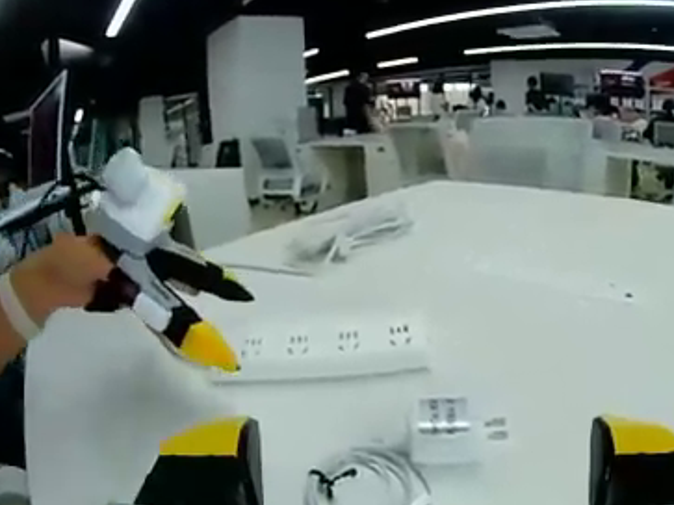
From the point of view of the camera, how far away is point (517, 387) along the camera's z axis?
0.28 meters

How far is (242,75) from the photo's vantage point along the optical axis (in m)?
4.57

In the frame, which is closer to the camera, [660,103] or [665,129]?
[665,129]

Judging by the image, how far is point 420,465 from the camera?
22.4cm

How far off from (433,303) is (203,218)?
2.11m

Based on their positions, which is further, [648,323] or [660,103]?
[660,103]

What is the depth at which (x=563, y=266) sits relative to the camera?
0.47 meters

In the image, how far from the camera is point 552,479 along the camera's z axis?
18.3 cm

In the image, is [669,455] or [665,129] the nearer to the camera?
[669,455]

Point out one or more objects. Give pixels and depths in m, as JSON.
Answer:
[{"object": "charger", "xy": [446, 426], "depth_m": 0.210}]

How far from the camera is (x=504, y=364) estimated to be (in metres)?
0.31

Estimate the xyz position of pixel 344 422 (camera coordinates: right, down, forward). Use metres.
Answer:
(0.001, 0.127, 0.277)

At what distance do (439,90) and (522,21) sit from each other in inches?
59.35

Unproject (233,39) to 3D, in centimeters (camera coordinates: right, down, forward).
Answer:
(-150.1, -273.3, 450.1)

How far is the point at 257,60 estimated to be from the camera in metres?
4.64

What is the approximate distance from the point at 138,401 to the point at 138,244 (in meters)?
0.15

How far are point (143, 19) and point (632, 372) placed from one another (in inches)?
221.91

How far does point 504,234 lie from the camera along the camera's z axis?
0.64m
